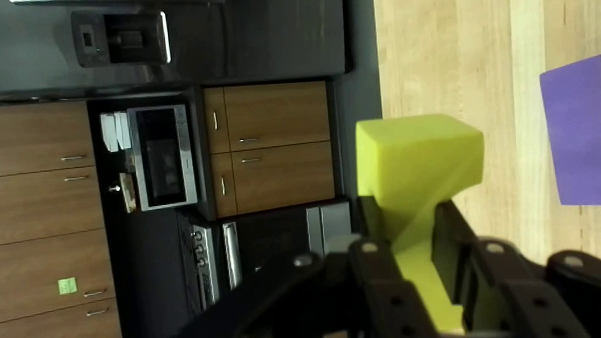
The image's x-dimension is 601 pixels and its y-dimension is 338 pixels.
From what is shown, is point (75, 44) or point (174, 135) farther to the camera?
point (174, 135)

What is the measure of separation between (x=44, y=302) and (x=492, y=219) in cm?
267.2

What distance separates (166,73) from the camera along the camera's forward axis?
86.68 inches

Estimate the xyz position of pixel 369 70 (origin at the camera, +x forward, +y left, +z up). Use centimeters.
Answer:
(244.1, -37.3, 53.2)

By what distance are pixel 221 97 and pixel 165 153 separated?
1.602ft

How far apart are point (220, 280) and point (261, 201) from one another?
47.9 centimetres

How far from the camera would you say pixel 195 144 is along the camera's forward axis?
2461 mm

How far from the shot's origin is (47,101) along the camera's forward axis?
2.34m

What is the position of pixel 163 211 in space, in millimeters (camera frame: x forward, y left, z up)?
(2773, 824, -260)

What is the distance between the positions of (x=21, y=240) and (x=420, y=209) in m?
2.69

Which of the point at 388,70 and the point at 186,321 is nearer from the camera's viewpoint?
the point at 388,70

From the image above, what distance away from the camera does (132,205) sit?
2.54 m

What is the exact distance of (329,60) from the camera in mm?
2507

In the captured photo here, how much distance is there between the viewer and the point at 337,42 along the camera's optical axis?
8.222 feet

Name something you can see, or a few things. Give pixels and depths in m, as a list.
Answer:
- yellow block (417, 159): 0.150 m
- purple arch (596, 136): 0.225 m

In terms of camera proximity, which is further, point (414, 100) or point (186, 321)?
point (186, 321)

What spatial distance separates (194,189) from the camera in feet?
8.43

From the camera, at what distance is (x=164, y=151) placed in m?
2.60
